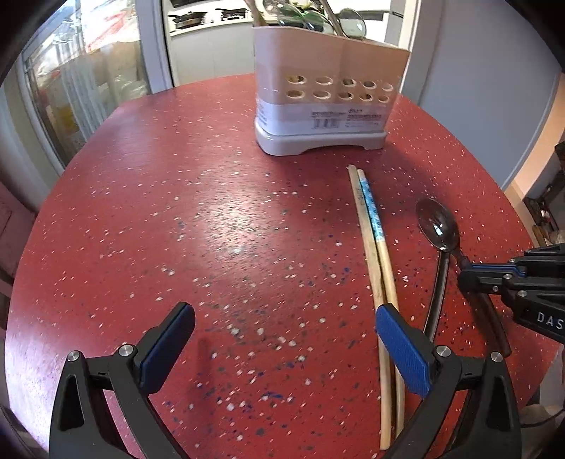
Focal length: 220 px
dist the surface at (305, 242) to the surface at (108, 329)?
16.7 centimeters
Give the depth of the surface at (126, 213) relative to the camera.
17.2 centimeters
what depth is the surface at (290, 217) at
17.0 centimeters
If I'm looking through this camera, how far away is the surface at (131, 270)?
14.1 centimeters
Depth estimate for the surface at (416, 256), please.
15.3 centimeters
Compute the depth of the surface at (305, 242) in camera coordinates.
15.8 centimeters
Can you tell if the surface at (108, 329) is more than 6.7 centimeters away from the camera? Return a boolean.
true
